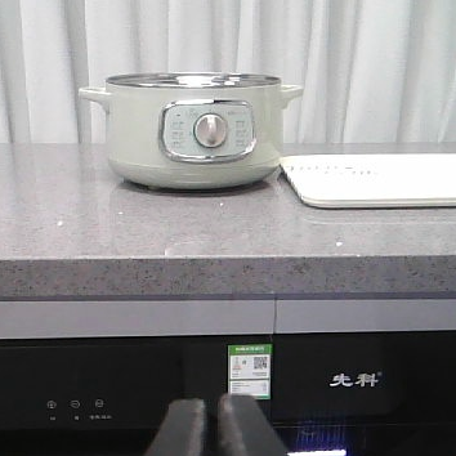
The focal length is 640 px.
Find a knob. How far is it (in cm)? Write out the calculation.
Location: (211, 126)
Edges: (193, 130), (227, 130)
Apparent size = 227 - 193 = 34 px
Physical size ≈ 4.1 cm
Distance from the camera = focal length × physical size / apparent size = 640 × 4.1 / 34 = 77.2 cm
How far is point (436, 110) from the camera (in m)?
1.195
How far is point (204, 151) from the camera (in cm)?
77.2
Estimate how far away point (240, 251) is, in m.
0.616
